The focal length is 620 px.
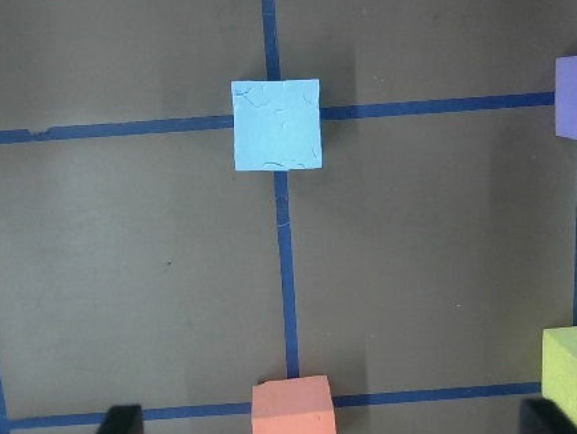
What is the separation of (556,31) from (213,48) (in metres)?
0.257

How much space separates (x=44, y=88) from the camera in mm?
460

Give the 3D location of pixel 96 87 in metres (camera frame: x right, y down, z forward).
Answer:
(-0.145, -0.098, 0.461)

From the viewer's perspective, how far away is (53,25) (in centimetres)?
45.0

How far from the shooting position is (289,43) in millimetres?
457

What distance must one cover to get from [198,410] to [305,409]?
0.105 meters

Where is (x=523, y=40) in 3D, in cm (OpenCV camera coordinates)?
(17.6, -13.2, 46.1)

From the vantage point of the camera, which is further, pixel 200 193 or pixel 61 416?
pixel 61 416

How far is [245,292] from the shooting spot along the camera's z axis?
499 millimetres

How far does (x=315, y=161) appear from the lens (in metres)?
0.417

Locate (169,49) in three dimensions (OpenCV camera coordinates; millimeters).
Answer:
(-89, -125, 456)

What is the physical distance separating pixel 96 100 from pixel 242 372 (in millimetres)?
246

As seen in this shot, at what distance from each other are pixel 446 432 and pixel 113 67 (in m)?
0.401

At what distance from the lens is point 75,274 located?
0.493 meters

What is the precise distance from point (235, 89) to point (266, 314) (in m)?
0.191

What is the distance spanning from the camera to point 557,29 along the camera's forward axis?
45.9cm

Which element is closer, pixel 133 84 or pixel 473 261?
pixel 133 84

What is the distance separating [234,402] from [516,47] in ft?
1.180

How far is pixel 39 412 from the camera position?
1.700ft

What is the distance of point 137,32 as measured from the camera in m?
0.453

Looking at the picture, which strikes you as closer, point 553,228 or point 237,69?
point 237,69
